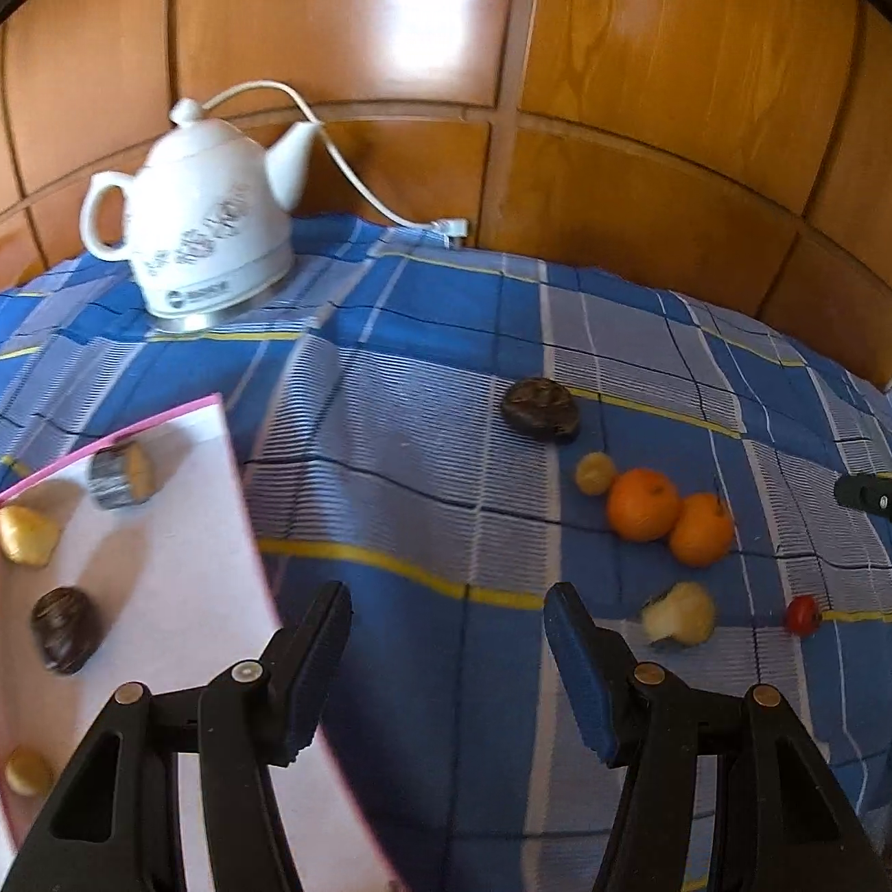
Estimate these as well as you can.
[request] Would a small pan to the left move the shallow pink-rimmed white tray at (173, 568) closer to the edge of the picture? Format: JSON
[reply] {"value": "no"}
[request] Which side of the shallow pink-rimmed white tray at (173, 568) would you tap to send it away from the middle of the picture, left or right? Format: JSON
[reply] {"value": "right"}
